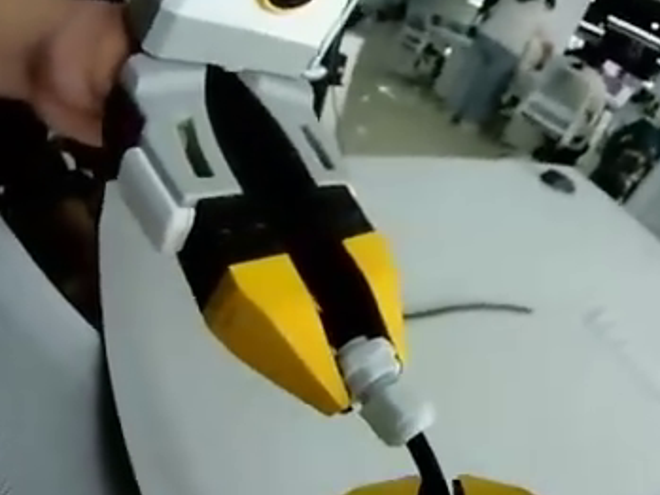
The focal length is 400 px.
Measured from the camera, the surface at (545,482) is 10.8 in away.
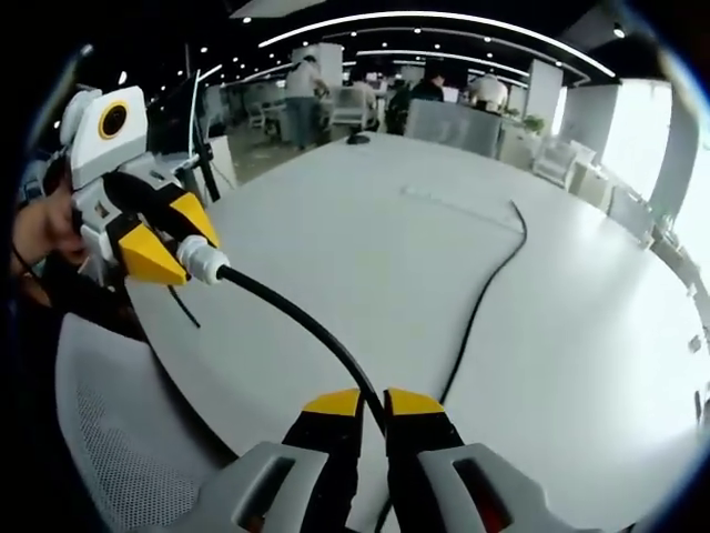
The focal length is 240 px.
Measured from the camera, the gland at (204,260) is 3.7 in away.
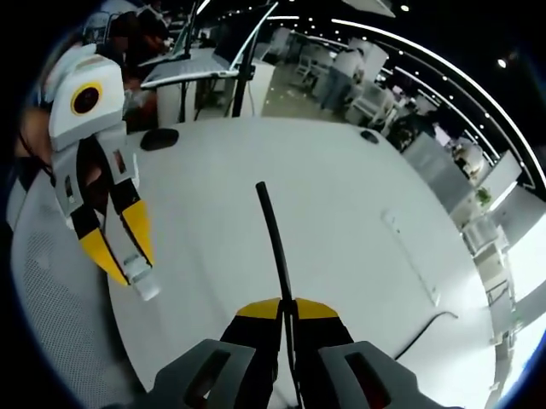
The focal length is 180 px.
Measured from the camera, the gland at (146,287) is 3.5 in away.
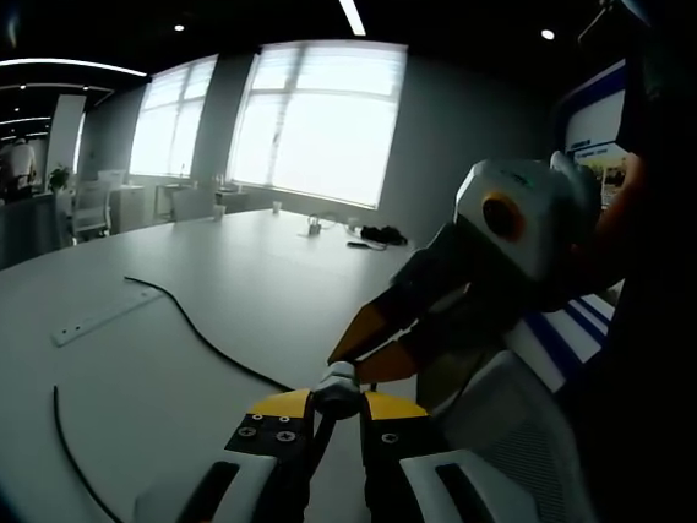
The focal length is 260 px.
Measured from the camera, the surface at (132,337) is 12.9 in away.
